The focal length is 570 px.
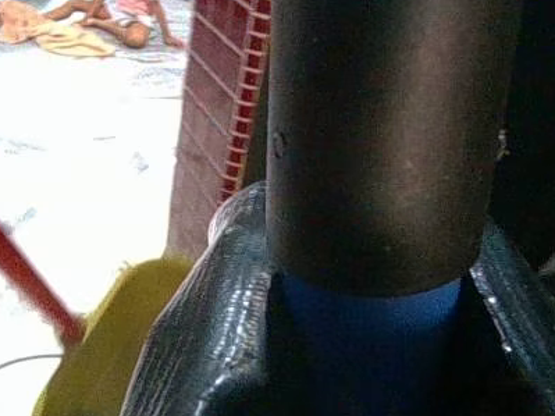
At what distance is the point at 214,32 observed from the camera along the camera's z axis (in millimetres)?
630

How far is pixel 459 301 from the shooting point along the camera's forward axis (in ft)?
0.213

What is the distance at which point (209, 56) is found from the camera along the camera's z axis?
2.152 feet

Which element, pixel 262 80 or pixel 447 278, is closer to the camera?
pixel 447 278

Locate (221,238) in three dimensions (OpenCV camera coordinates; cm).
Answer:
(-0.7, 0.4, 6.9)

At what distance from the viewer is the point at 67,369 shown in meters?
0.535

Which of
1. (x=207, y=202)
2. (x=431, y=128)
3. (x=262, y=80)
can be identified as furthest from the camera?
(x=207, y=202)

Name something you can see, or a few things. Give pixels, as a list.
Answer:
- blue-and-black broom handle [384, 81]

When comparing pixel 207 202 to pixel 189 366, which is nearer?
pixel 189 366

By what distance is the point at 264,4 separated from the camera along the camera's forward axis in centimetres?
54.4

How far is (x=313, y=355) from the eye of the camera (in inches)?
2.51

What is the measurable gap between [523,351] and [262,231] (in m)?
0.031

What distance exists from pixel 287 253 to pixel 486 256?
0.024 meters

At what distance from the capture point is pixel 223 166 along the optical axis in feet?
2.155

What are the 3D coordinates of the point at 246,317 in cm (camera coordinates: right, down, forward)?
(-0.3, 1.1, 5.9)

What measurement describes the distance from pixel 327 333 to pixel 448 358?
0.016 m

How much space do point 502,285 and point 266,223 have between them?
2.7cm

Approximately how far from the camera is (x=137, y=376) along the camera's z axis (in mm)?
61
